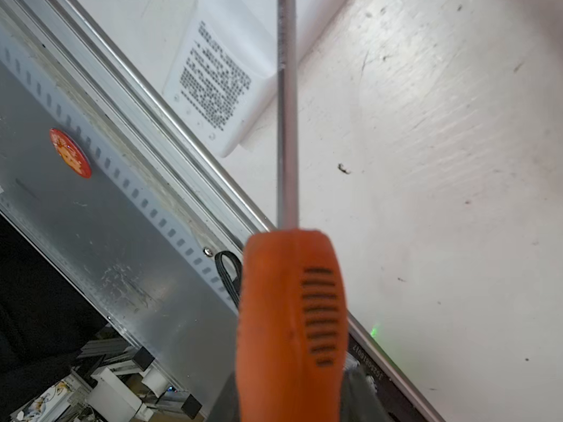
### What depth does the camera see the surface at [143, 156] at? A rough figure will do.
11 inches

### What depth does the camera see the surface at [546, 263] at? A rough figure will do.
6 inches

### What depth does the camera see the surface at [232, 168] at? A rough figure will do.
9 inches

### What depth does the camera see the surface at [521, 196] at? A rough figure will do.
5 inches

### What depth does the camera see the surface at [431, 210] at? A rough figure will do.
6 inches

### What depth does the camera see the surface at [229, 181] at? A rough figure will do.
9 inches

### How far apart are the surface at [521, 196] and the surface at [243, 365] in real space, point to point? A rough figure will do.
5 inches

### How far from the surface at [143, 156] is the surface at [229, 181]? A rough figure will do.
3 inches

